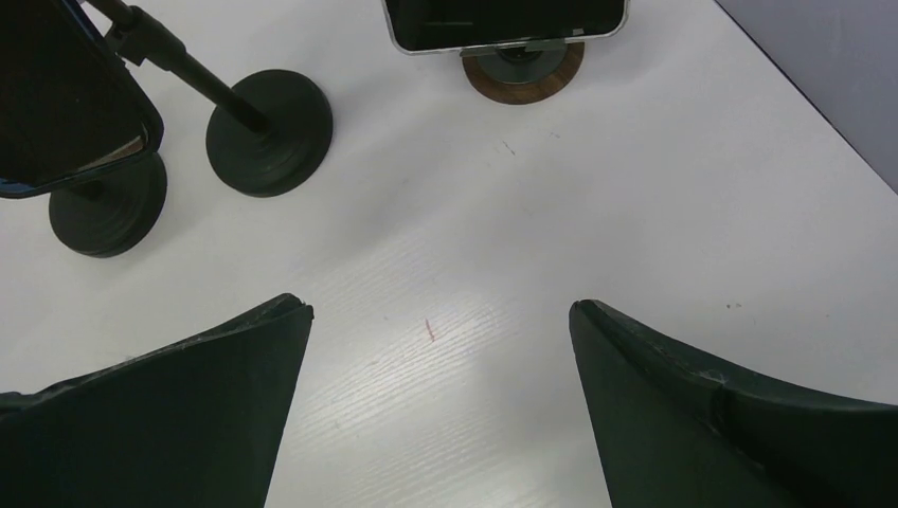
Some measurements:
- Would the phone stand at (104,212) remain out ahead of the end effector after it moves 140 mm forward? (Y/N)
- Y
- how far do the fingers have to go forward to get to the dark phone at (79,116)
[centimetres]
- Approximately 6.3 cm.
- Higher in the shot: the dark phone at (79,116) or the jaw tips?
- The dark phone at (79,116) is higher in the shot.
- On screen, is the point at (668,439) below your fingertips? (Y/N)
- Y.
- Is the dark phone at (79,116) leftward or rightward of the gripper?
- Left, as far as I can tell.
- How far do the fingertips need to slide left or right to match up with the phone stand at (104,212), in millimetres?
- 293 mm to the left, roughly.
